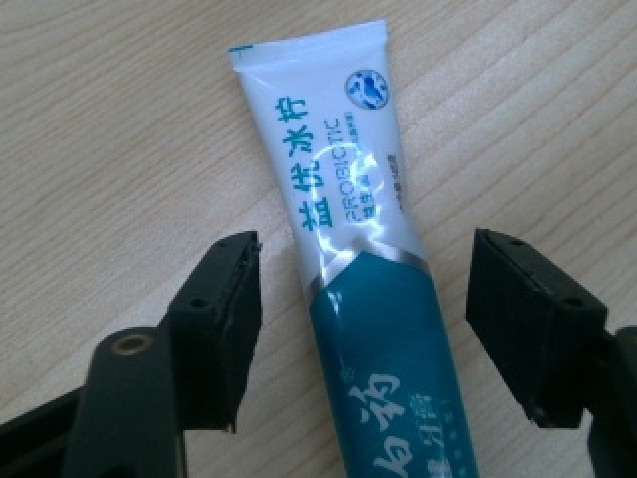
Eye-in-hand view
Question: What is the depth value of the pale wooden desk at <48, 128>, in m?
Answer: Approximately 0.137 metres.

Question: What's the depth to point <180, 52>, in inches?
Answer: Estimated at 5.4 inches.

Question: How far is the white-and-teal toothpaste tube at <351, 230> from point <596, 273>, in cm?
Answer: Looks like 7.6 centimetres.

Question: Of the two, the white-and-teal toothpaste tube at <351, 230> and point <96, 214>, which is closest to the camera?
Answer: The white-and-teal toothpaste tube at <351, 230> is closer to the camera.

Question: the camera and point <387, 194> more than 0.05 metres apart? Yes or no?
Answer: yes

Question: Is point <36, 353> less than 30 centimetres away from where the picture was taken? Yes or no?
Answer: yes

